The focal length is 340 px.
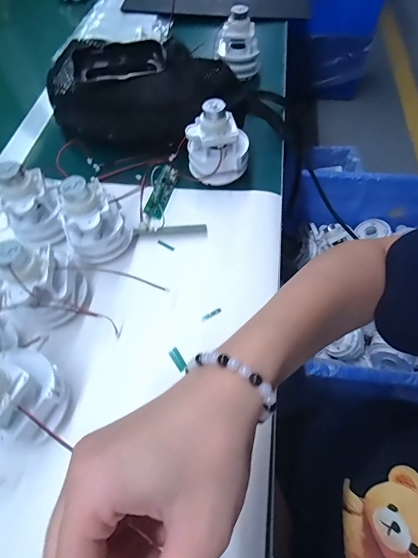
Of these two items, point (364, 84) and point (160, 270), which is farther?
point (364, 84)

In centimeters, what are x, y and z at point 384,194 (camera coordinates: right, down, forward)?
(35.6, -17.1, 68.0)

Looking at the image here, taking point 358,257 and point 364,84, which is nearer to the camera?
point 358,257

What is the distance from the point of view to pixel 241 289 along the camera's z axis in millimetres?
335

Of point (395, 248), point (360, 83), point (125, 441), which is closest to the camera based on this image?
point (125, 441)

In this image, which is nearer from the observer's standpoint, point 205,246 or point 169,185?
point 205,246

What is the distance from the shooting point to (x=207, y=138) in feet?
1.192

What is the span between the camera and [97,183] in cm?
42.3

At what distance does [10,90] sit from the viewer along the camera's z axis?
1.120 metres

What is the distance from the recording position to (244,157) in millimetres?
389

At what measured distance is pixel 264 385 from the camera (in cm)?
14.6

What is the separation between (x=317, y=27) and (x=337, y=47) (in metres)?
0.145

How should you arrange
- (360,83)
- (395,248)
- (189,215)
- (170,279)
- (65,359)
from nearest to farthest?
(395,248), (65,359), (170,279), (189,215), (360,83)

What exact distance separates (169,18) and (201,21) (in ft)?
0.196

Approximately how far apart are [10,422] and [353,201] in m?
0.697

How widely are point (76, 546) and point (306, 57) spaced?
1877 millimetres

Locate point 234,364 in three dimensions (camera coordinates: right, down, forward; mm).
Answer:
(12, 38, 149)

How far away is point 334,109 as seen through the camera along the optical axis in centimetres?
178.6

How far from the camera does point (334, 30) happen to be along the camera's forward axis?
1467 mm

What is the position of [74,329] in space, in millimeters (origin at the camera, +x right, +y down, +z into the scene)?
(-130, 49, 325)

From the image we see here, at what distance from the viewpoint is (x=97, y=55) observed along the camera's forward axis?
0.402 m

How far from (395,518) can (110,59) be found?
560 millimetres

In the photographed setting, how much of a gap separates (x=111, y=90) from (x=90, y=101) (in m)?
0.032
